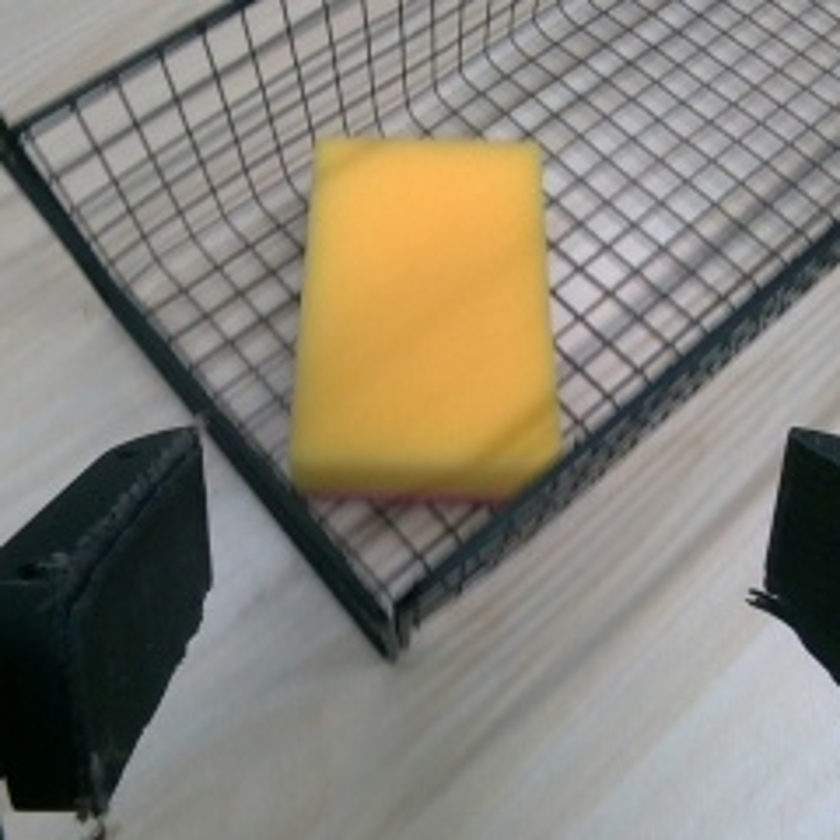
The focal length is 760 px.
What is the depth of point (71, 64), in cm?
28.8
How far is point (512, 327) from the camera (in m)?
0.21
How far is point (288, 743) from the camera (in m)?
0.20
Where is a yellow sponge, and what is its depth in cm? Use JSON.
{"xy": [425, 383], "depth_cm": 20.1}
